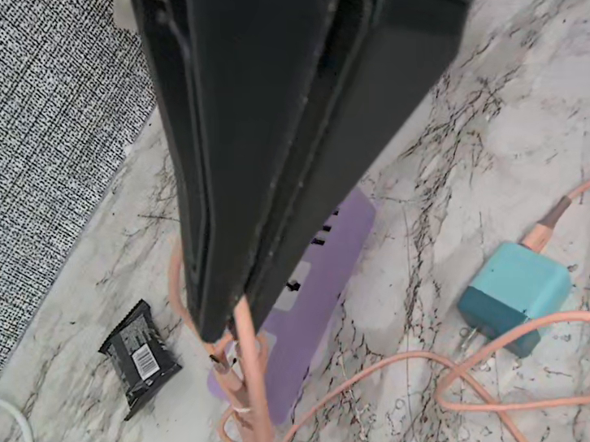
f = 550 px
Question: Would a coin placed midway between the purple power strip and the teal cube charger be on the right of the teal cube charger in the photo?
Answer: No

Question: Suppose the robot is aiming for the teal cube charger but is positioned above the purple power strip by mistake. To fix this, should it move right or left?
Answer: Right

